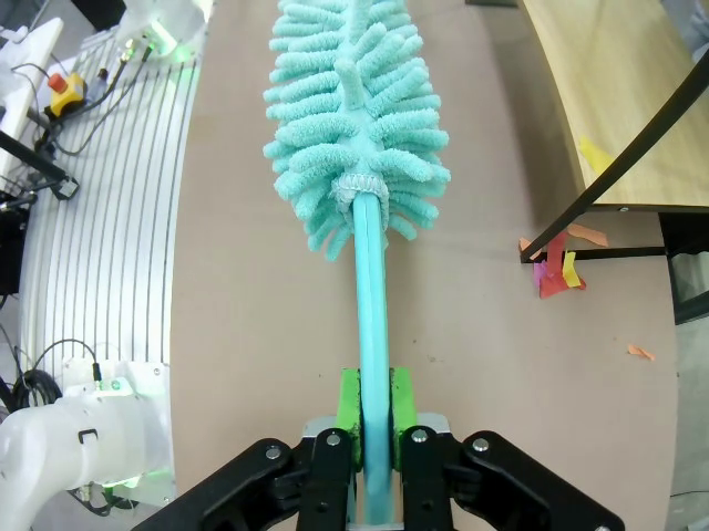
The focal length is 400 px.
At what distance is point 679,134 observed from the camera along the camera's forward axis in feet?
0.809

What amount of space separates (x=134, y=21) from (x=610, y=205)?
0.854m

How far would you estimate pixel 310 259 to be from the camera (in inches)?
16.81

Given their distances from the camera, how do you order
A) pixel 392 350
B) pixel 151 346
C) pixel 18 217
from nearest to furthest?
pixel 392 350 < pixel 151 346 < pixel 18 217

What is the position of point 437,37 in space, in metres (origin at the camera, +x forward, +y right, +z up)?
(0.470, 0.114, 0.324)

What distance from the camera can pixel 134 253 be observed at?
0.609 metres

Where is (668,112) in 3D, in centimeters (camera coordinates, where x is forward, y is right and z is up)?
(13.4, 14.9, 7.7)

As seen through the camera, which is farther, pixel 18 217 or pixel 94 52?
pixel 94 52

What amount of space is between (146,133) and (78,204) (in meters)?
0.198

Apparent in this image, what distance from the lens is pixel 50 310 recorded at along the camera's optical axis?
0.610 meters

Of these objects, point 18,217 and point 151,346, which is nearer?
point 151,346

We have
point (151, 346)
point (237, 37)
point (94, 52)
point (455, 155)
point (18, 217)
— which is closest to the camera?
point (455, 155)

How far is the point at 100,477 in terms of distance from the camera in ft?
1.351

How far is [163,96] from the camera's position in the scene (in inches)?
26.55

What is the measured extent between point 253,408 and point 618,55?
50.8 cm

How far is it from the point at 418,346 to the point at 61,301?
25.63 inches

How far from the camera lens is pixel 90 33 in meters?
1.760

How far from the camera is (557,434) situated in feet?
1.180

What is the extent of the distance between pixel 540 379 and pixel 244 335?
0.318 m

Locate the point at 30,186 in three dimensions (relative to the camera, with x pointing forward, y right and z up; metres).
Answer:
(0.569, -0.613, 0.168)

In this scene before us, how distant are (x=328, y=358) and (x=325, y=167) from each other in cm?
28.4

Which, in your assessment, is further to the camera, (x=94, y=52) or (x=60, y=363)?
(x=94, y=52)

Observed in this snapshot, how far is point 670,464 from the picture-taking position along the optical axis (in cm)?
32.9
